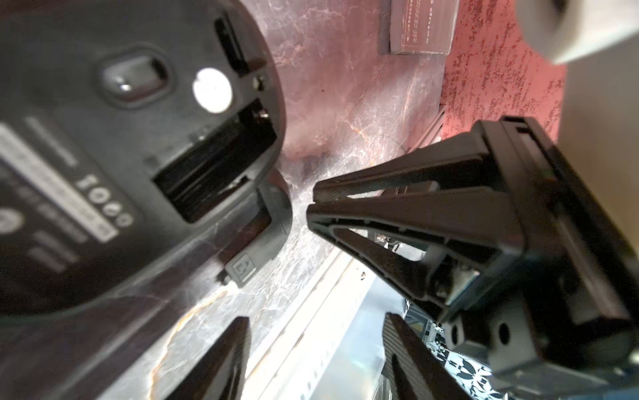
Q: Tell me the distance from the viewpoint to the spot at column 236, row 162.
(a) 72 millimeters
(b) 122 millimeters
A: a
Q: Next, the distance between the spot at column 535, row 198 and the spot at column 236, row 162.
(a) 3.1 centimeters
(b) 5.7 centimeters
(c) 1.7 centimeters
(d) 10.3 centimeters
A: d
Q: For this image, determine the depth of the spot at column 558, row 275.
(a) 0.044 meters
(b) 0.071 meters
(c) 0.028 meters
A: b
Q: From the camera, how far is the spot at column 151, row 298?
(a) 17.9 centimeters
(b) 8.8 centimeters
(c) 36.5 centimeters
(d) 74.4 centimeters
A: b
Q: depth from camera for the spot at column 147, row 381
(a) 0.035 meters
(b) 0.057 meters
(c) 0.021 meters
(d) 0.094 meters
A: d
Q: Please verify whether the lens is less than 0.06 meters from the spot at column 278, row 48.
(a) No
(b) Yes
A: a
